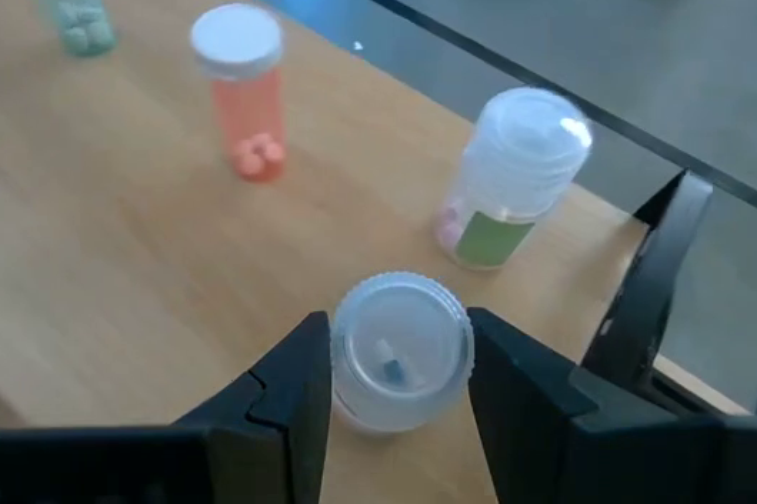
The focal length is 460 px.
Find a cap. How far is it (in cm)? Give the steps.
Pixel: (402, 333)
Endpoints: (402, 271), (402, 430)
Apparent size = 430 − 271 = 159 px
Physical size ≈ 3.4 cm
Depth = focal length × physical size / apparent size = 460 × 3.4 / 159 = 9.8 cm
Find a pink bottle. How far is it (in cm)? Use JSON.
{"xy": [237, 34], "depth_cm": 13.5}
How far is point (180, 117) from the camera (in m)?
0.196
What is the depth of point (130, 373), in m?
0.148
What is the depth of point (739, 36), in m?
1.602
